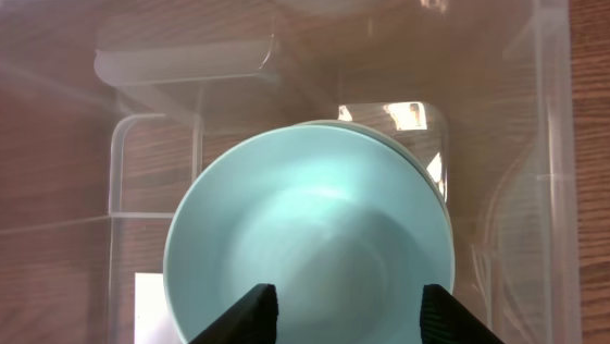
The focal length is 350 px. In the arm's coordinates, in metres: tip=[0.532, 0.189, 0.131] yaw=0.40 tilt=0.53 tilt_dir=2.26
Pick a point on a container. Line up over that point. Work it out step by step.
Container: at (156, 69)
Spot straight below the gripper: (367, 263)
Error right in the picture ≈ -0.172 m
Error up in the picture ≈ 0.129 m
Picture right, in the arm's axes = (cos(yaw), sin(yaw)) = (cos(0.40), sin(0.40)) = (0.921, 0.389)
Picture up, in the arm's axes = (-sin(yaw), cos(yaw)) = (-0.389, 0.921)
Move = error right × picture right + error up × picture up = -0.172 × (0.921, 0.389) + 0.129 × (-0.389, 0.921) = (-0.209, 0.052) m
Target = tip + move = (0.532, 0.189) + (-0.209, 0.052) = (0.323, 0.241) m
Length of the move = √((-0.209)² + 0.052²) = 0.215 m
Lined up already (within 0.02 m)? 0.215 ≥ 0.02, so no
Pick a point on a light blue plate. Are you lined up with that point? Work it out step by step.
Light blue plate: at (310, 215)
Spot straight below the gripper: (367, 263)
Error right in the picture ≈ -0.027 m
Error up in the picture ≈ 0.021 m
Picture right, in the arm's axes = (cos(yaw), sin(yaw)) = (cos(0.40), sin(0.40)) = (0.921, 0.389)
Picture up, in the arm's axes = (-sin(yaw), cos(yaw)) = (-0.389, 0.921)
Move = error right × picture right + error up × picture up = -0.027 × (0.921, 0.389) + 0.021 × (-0.389, 0.921) = (-0.033, 0.009) m
Target = tip + move = (0.532, 0.189) + (-0.033, 0.009) = (0.499, 0.198) m
Length of the move = √((-0.033)² + 0.009²) = 0.034 m
Lined up (within 0.02 m)? 0.034 ≥ 0.02, so no
